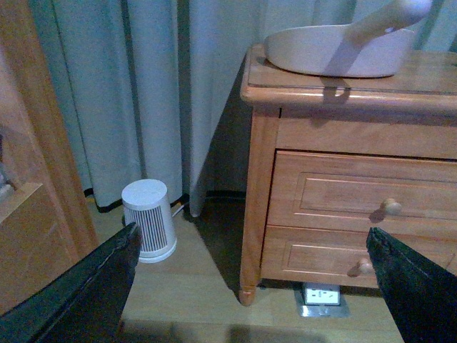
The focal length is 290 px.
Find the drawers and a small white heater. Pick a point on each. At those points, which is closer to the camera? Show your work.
Drawers: pixel (357, 214), depth ≈ 44.9 cm
Small white heater: pixel (148, 220), depth ≈ 69.4 cm
Depths: 44.9 < 69.4
Closer to the camera: drawers
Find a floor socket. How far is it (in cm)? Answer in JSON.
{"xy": [321, 296], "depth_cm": 62.6}
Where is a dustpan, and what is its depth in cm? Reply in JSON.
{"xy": [335, 50], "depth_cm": 38.1}
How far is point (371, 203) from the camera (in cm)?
43.4
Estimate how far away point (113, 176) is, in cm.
82.0
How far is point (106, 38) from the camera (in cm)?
65.2
